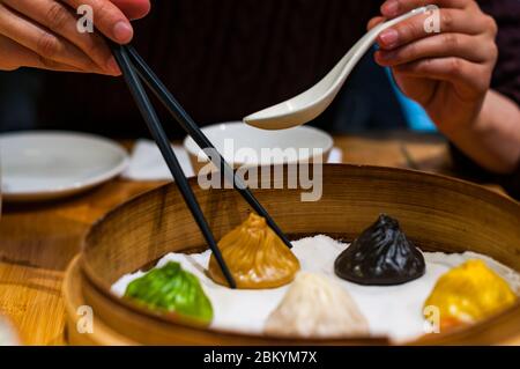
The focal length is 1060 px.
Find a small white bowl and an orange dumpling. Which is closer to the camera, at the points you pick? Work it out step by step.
Small white bowl: pixel (261, 145), depth ≈ 83.4 cm
Orange dumpling: pixel (254, 257), depth ≈ 58.6 cm
Comparison: 58.6 < 83.4
Closer: orange dumpling
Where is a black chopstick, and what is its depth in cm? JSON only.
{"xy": [169, 153], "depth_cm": 58.4}
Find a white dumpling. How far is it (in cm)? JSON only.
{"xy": [317, 311], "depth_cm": 52.2}
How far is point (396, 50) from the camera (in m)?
0.755
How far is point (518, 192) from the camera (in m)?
0.860
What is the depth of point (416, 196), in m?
0.637
